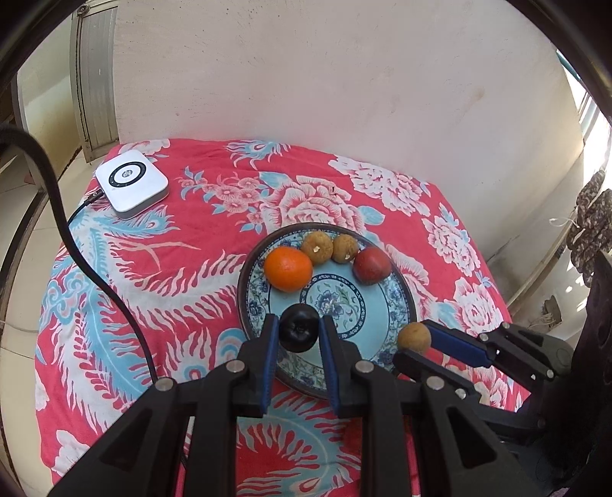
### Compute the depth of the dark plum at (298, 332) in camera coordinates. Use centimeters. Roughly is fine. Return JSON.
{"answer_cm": 12}

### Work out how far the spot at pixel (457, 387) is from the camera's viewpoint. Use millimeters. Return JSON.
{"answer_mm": 89}

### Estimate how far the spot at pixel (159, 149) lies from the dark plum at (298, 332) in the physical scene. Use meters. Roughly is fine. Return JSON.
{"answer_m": 0.27}

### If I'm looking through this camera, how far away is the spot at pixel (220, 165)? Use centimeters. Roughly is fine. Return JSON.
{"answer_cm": 24}

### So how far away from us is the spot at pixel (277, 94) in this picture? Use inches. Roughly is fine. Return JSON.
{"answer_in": 9}

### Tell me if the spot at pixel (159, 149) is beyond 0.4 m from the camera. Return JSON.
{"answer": false}

